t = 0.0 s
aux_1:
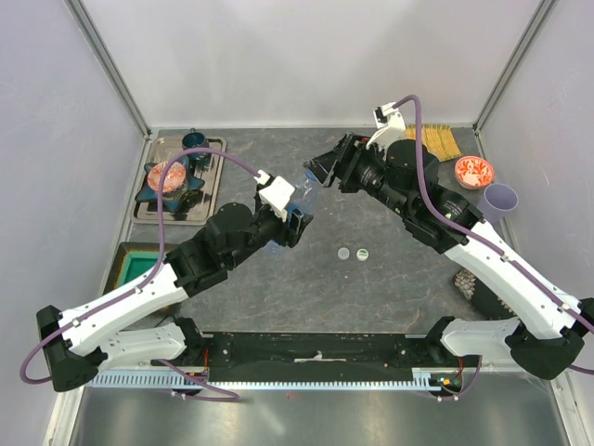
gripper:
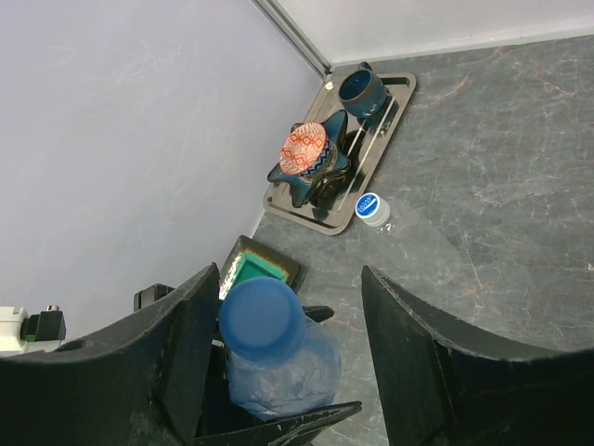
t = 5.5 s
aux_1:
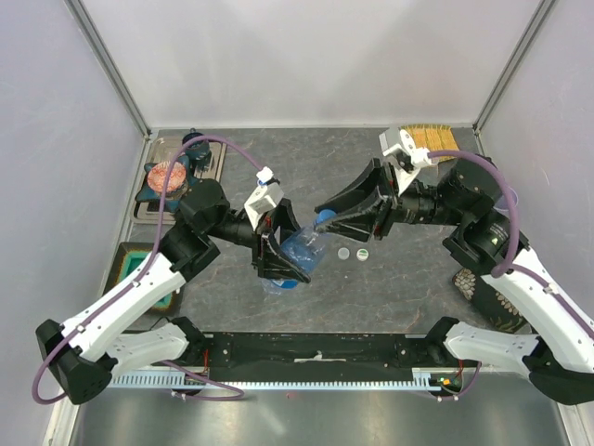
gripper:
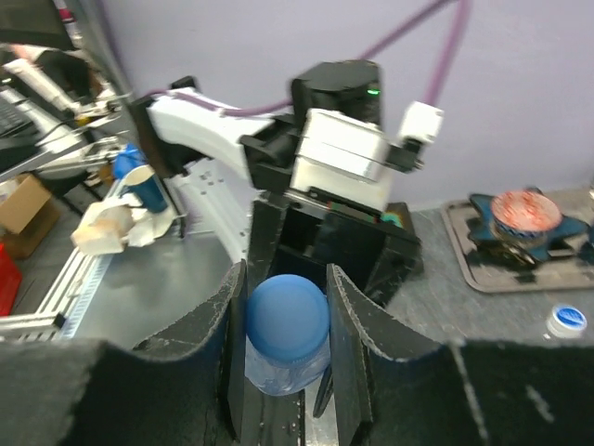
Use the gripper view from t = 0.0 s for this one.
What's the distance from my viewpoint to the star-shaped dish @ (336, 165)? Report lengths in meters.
0.689

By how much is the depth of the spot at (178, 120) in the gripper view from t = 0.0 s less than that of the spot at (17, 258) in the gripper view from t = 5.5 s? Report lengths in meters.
1.451

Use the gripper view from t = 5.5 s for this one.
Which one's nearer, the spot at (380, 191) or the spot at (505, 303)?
spot at (380, 191)

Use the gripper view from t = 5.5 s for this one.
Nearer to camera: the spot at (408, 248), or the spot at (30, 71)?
spot at (408, 248)

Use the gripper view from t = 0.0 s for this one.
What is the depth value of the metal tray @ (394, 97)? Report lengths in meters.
0.700

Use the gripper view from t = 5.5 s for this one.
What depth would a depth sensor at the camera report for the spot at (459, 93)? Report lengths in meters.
0.722

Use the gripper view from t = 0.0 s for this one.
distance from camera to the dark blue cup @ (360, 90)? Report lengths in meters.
0.711

